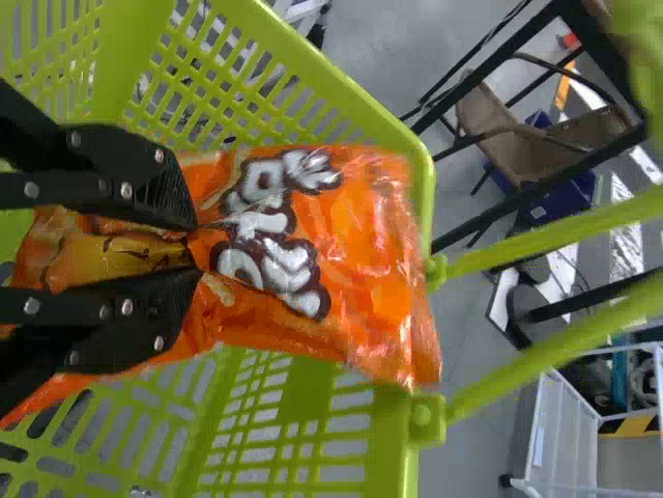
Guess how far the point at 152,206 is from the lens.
Around 141 millimetres.
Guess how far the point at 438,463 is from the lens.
Around 1293 millimetres.
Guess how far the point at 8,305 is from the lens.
Around 95 millimetres.
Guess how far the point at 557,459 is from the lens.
Around 1504 millimetres.
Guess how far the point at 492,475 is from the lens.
Around 1386 millimetres.
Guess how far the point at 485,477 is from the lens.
Around 1365 millimetres.
